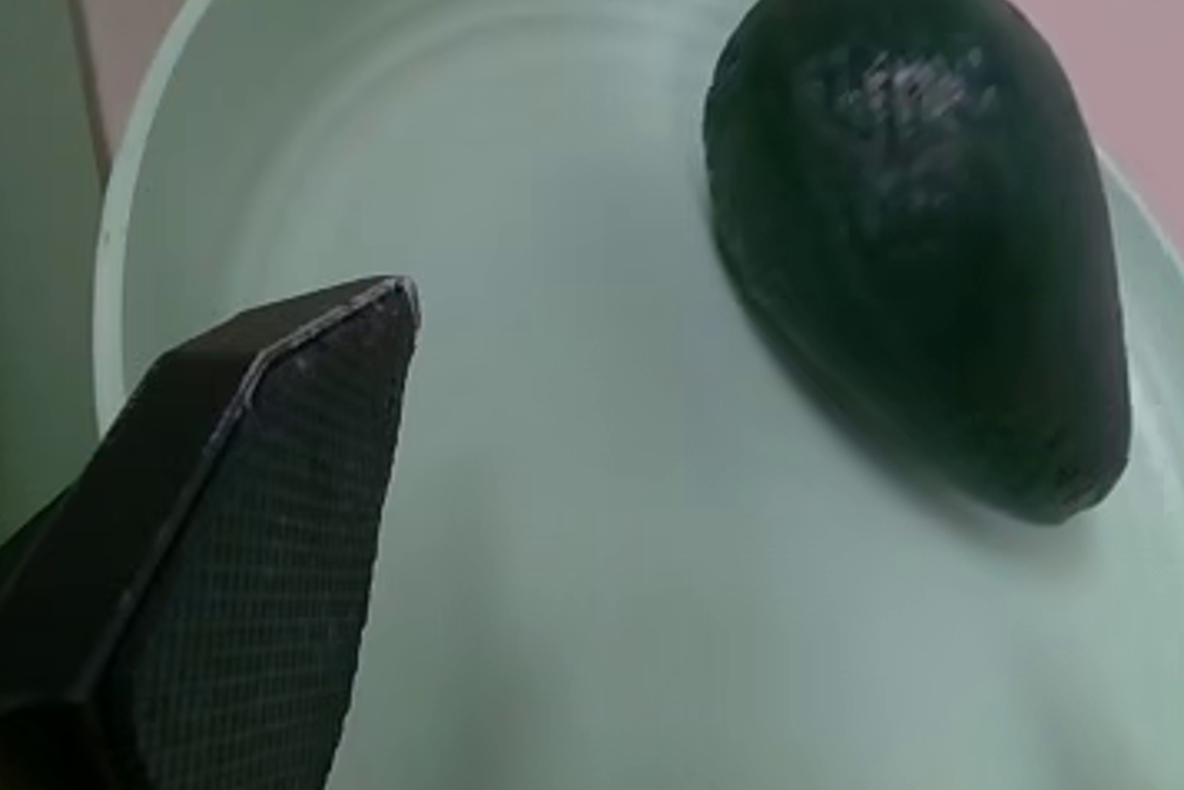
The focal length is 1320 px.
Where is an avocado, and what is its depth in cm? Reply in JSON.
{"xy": [900, 160], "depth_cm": 17.1}
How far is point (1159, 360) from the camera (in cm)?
23.8
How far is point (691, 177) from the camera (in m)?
0.206
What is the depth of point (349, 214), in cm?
16.3
